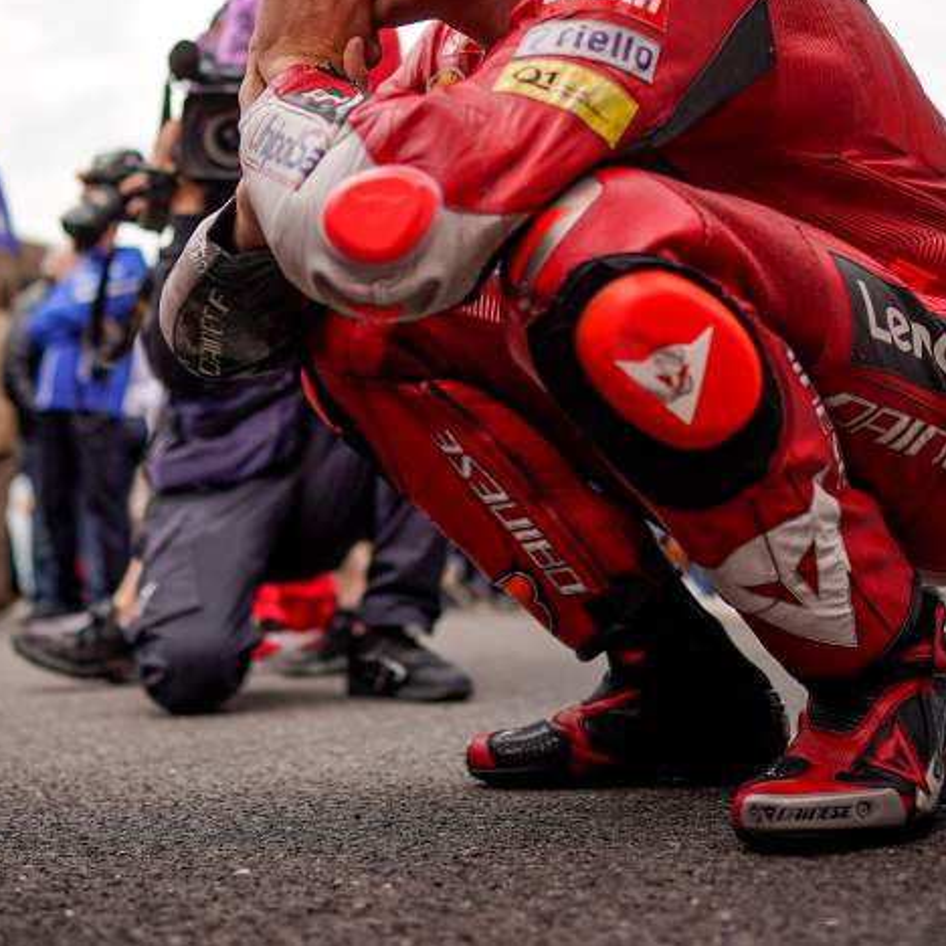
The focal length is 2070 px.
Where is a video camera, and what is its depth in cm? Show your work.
Pixel: (207, 116)
Edges: (193, 43), (217, 184)
Apparent size = √((217 - 193)² + (184 - 43)²) = 143 px
Physical size ≈ 22.7 cm
Depth = focal length × physical size / apparent size = 2070 × 22.7 / 143 = 328.6 cm
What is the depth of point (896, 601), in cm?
184.7
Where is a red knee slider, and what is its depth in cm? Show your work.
Pixel: (670, 358)
Edges: (591, 296), (744, 421)
Apparent size = √((744 - 591)² + (421 - 296)²) = 198 px
Physical size ≈ 16.7 cm
Depth = focal length × physical size / apparent size = 2070 × 16.7 / 198 = 174.6 cm
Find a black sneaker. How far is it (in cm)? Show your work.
Pixel: (649, 718)
Edges: (467, 769), (773, 686)
Apparent size = √((773 - 467)² + (769 - 686)²) = 317 px
Physical size ≈ 33.3 cm
Depth = focal length × physical size / apparent size = 2070 × 33.3 / 317 = 217.4 cm
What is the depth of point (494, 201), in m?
1.796
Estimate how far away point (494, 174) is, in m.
1.799
